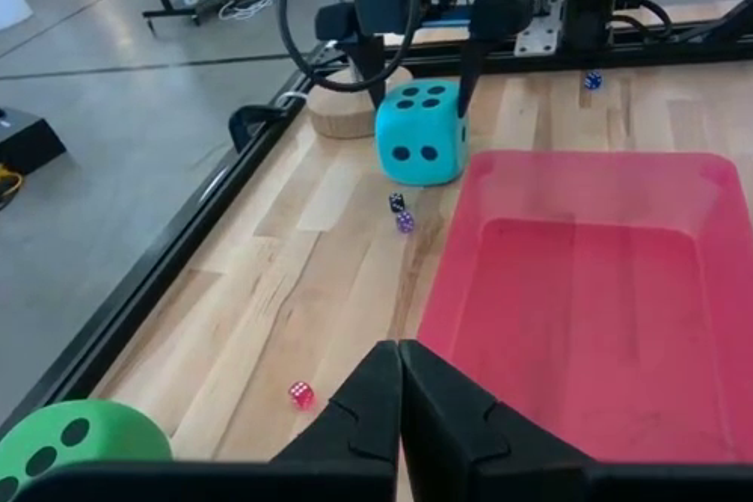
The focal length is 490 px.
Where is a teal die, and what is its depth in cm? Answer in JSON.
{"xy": [421, 130], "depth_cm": 46.2}
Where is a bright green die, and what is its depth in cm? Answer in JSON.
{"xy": [80, 431], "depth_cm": 27.8}
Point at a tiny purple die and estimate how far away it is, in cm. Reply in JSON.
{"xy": [405, 220], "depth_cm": 46.1}
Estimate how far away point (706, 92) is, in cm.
51.8
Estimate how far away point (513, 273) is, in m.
0.398
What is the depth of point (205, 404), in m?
0.370
